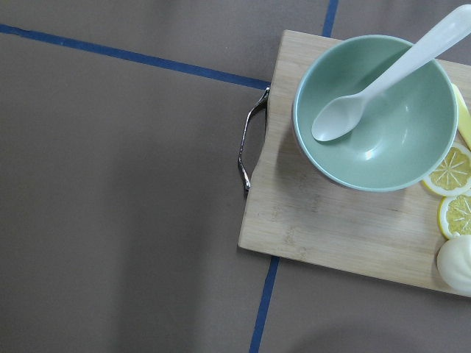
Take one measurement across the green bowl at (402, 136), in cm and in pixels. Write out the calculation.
Real size ≈ 13.5 cm
Edges: (308, 68), (441, 159)
Size in pixels = √((441 − 308)² + (159 − 68)²) = 161 px
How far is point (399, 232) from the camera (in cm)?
35.8
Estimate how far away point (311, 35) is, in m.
0.362
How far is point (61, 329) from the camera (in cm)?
36.9
